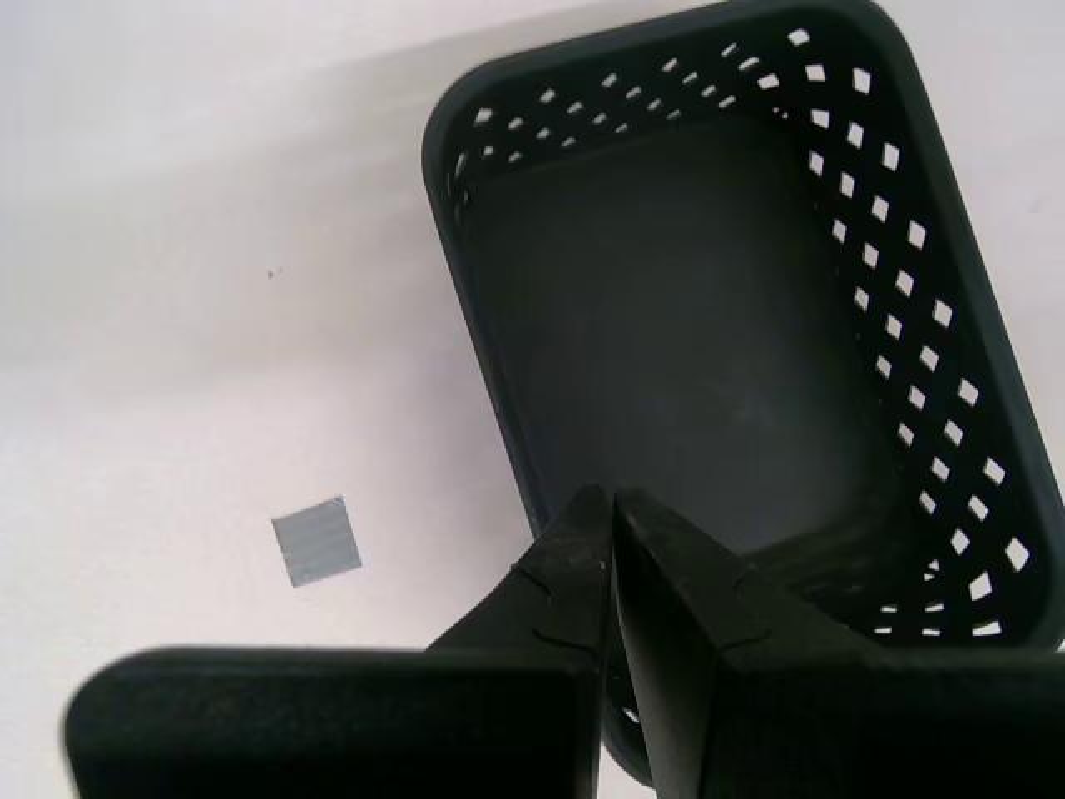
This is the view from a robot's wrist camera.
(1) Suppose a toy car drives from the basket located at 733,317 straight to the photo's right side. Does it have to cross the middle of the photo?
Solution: no
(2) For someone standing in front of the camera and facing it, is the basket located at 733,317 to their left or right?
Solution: left
